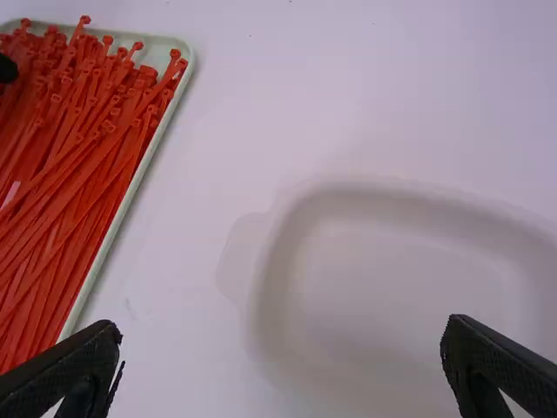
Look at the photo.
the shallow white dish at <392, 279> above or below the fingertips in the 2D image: above
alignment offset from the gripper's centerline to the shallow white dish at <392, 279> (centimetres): right by 7.8 and down by 7.4
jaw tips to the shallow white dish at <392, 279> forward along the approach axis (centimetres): 12.5
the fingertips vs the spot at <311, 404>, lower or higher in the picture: higher
